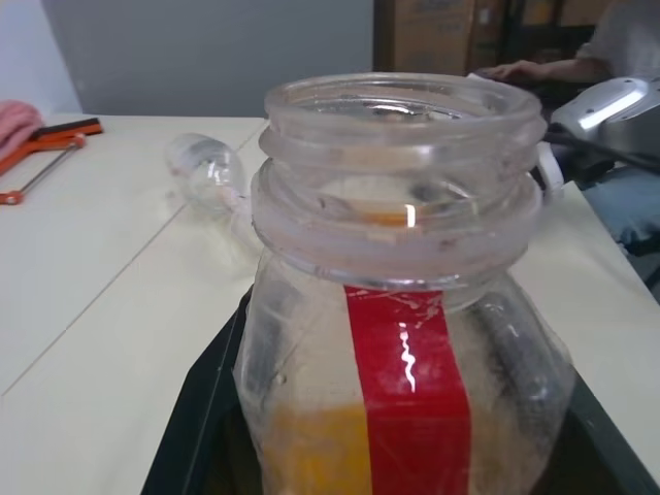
- For this photo, is point <633, 117> or point <23, 117> closer to the camera?
A) point <633, 117> B) point <23, 117>
- A
- From the camera's point of view, is point <552, 176> or point <19, 188> farther away?
A) point <19, 188> B) point <552, 176>
- A
- i need the depth for point <110, 128>
A) 98.5cm B) 60.9cm C) 159.4cm D) 37.6cm
- B
- Where along the depth axis is point <565, 128>, counting from the camera?
A) 65.2cm B) 96.5cm C) 29.7cm D) 44.0cm
- C
- I want to know how far point <200, 260> is from the camera.
A) 63.8cm B) 33.1cm
- B
